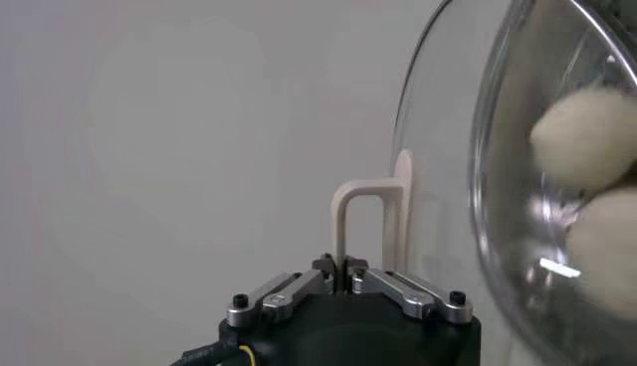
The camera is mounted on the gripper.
In this photo, of the point at (565, 109) and the point at (269, 204), the one closer to the camera is the point at (565, 109).
The point at (435, 44) appears at a camera distance of 51 centimeters.
The camera is separated from the point at (98, 242) by 60 centimeters.
The vector from the point at (269, 204) to the point at (222, 91) has a length of 20 centimeters.
